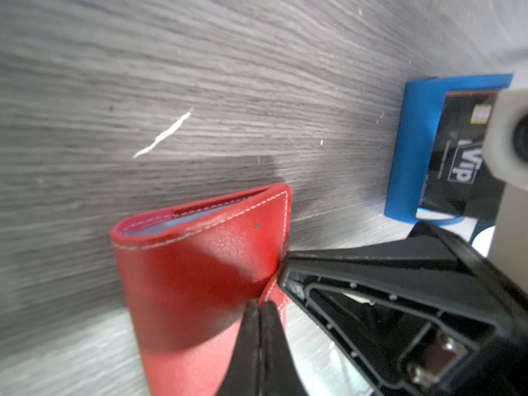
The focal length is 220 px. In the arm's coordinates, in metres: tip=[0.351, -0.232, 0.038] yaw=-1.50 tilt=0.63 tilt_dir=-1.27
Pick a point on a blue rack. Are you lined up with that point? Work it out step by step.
Blue rack: pixel (414, 150)
Where the gripper would land if lowered straight down: (225, 284)
Gap right in the picture: about 0.155 m
Gap up in the picture: about 0.051 m
Picture right, in the arm's axes = (cos(yaw), sin(yaw)) = (cos(-1.50), sin(-1.50)) = (0.071, -0.997)
Picture up, in the arm's axes = (-sin(yaw), cos(yaw)) = (0.997, 0.071)
Move = gap right * picture right + gap up * picture up = 0.155 * (0.071, -0.997) + 0.051 * (0.997, 0.071) = (0.062, -0.151) m
Goal = tip + move = (0.351, -0.232) + (0.062, -0.151) = (0.413, -0.383) m
Length of the move = sqrt(0.062^2 + (-0.151)^2) = 0.163 m
Lined up (within 0.02 m)? 0.163 >= 0.02, so no
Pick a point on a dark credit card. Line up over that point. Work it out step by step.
Dark credit card: pixel (459, 160)
Where the gripper would land if lowered straight down: (225, 284)
Gap right in the picture: about 0.172 m
Gap up in the picture: about 0.046 m
Picture right, in the arm's axes = (cos(yaw), sin(yaw)) = (cos(-1.50), sin(-1.50)) = (0.071, -0.997)
Picture up, in the arm's axes = (-sin(yaw), cos(yaw)) = (0.997, 0.071)
Move = gap right * picture right + gap up * picture up = 0.172 * (0.071, -0.997) + 0.046 * (0.997, 0.071) = (0.058, -0.168) m
Goal = tip + move = (0.351, -0.232) + (0.058, -0.168) = (0.409, -0.400) m
Length of the move = sqrt(0.058^2 + (-0.168)^2) = 0.178 m
Lined up already (within 0.02 m)? 0.178 >= 0.02, so no
